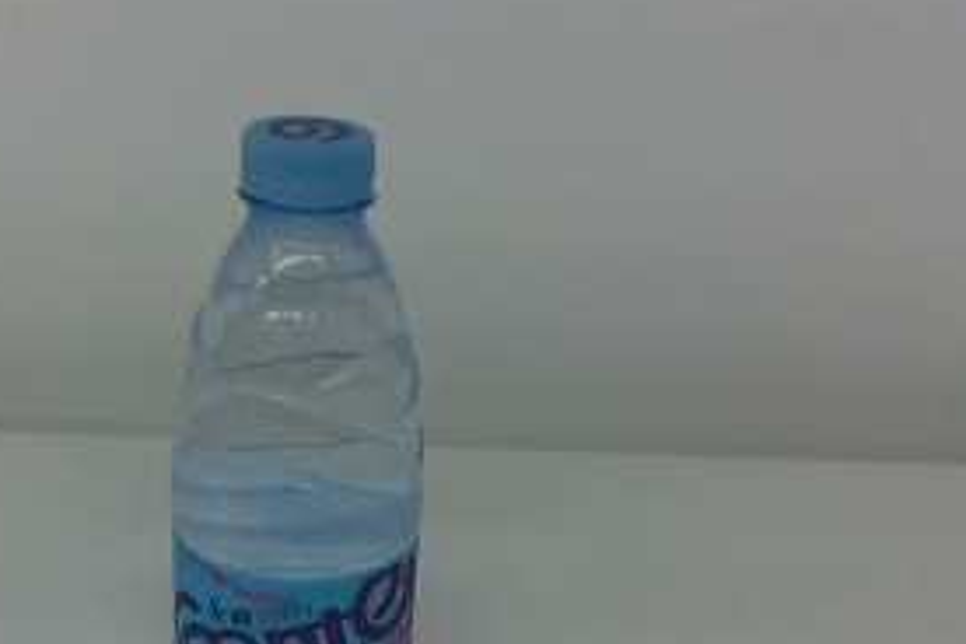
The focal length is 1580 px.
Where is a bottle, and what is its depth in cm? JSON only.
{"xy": [299, 442], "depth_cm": 38.9}
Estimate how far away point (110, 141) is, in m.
0.611
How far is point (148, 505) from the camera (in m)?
0.571
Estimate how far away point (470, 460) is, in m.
0.612
